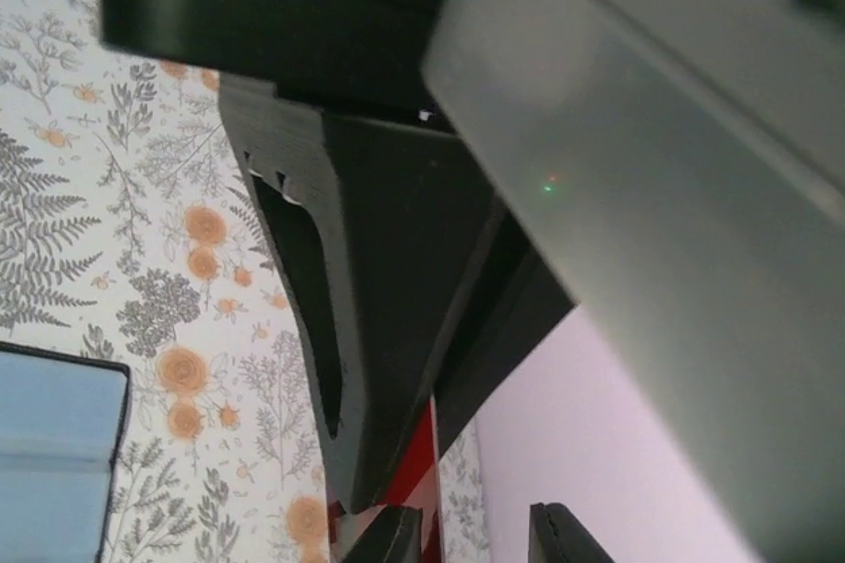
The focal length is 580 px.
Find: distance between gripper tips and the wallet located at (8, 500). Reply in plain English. Distance from the fingertips to the wallet located at (8, 500): 39.9 centimeters.
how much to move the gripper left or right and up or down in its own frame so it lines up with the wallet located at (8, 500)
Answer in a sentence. Move 29.6 centimeters left and 18.1 centimeters down.
